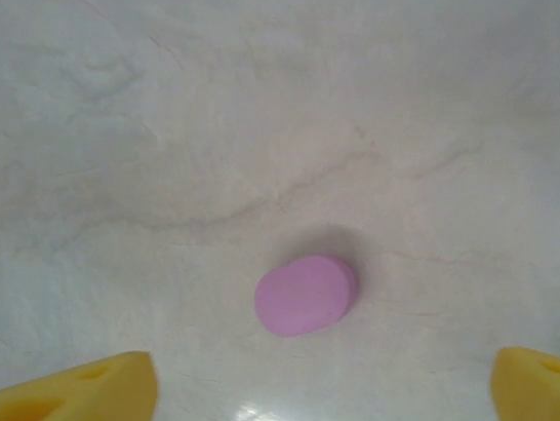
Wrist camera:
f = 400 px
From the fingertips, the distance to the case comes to 5 inches.
